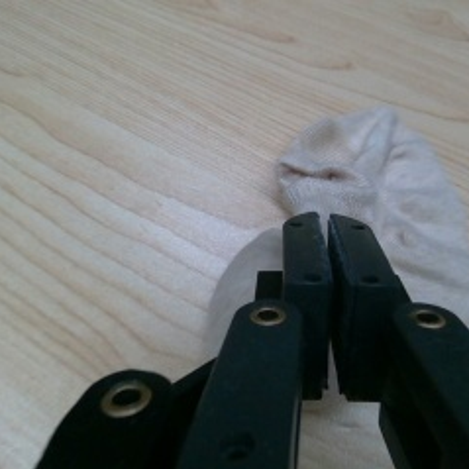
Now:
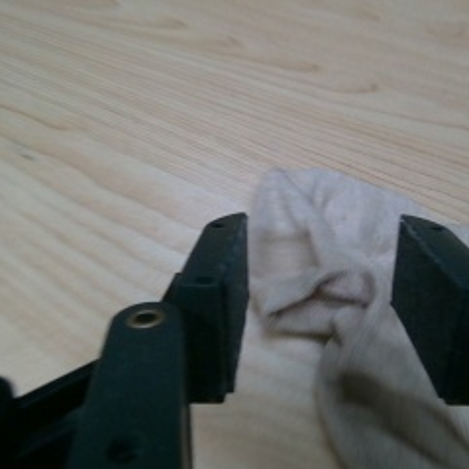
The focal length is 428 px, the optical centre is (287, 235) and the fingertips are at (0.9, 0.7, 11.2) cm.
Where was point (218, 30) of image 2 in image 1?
out of view
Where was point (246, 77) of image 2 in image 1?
[219, 42]
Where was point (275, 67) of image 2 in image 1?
[250, 35]
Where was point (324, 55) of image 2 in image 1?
[302, 29]
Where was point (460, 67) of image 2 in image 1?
[434, 55]
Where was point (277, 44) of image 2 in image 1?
[254, 11]
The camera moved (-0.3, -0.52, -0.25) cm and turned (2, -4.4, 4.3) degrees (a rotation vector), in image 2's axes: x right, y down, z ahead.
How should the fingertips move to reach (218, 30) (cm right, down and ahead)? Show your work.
Match in image 1: out of view, so can't triangulate
Depth ≈ 24.0 cm
Right of the camera = (x − centre x) × depth / focal length = (218 − 287) × 24.0 / 428 = -3.9 cm
Down from the camera = (y − centre y) × depth / focal length = (30 − 235) × 24.0 / 428 = -11.5 cm
From the fingertips = (right, down, depth) − fingertips = (-3.9, -11.5, 24.0) − (0.9, 0.7, 11.2) = (-4.8, -12.2, 12.8) cm
Between the fingers? no
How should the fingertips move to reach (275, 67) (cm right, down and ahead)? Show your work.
Match in image 1: (250, 35)
Lens distortion: small, but there's too little parallax to triangulate reliably
Depth ≈ 22.2 cm
Right of the camera = (x − centre x) × depth / focal length = (275 − 287) × 22.2 / 428 = -0.6 cm
Down from the camera = (y − centre y) × depth / focal length = (67 − 235) × 22.2 / 428 = -8.7 cm
From the fingertips = (right, down, depth) − fingertips = (-0.6, -8.7, 22.2) − (0.9, 0.7, 11.2) = (-1.5, -9.4, 11.0) cm
Between the fingers? no
